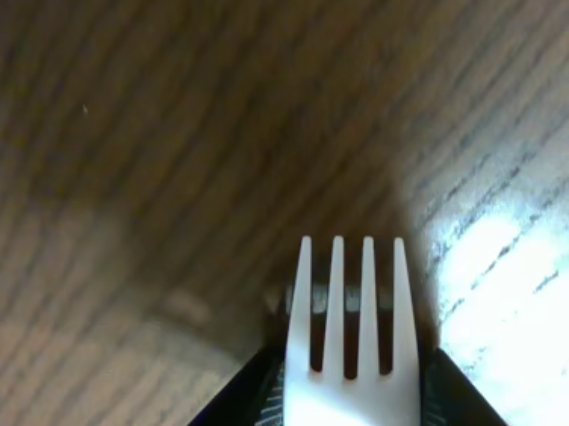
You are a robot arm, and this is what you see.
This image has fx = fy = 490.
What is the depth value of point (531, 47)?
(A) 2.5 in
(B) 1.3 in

A

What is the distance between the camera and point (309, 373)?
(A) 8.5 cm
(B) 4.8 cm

A

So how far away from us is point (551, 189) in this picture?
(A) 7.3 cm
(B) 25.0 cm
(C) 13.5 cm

A

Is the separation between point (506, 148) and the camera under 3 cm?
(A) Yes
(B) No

B

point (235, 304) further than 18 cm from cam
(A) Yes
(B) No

B

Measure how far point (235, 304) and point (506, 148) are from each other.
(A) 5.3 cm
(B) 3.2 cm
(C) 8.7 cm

A

